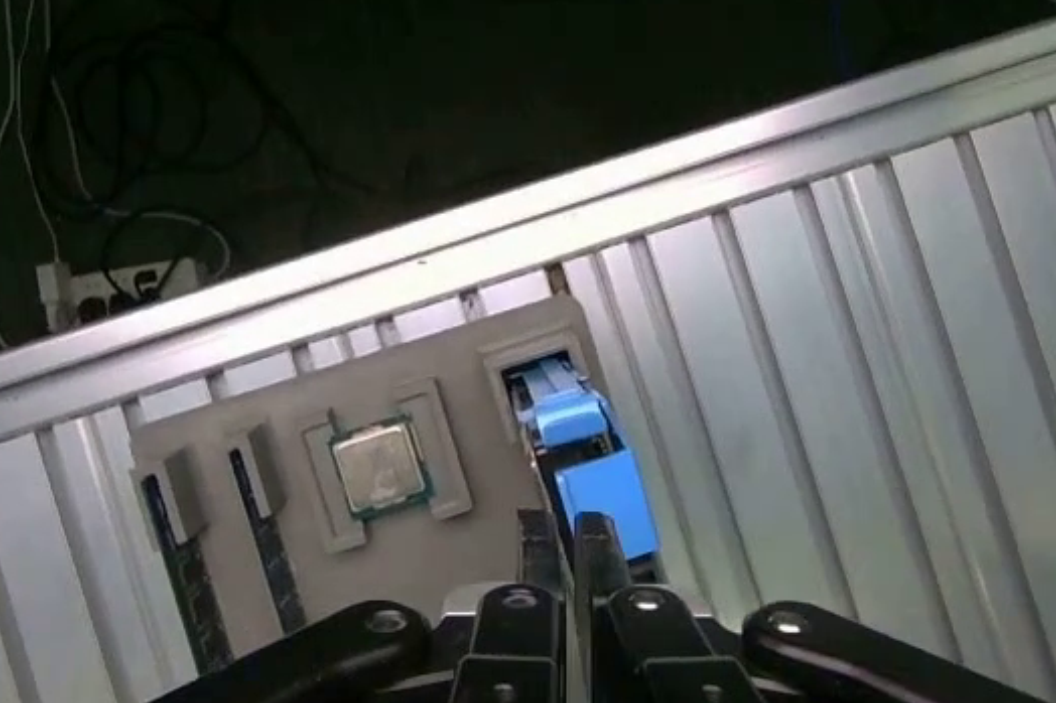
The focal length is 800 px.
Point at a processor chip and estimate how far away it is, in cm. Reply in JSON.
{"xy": [377, 460], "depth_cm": 33.7}
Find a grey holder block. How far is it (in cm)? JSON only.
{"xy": [418, 399], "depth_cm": 34.2}
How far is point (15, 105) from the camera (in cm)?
119.1
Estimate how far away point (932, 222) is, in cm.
36.7
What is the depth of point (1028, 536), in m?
0.36
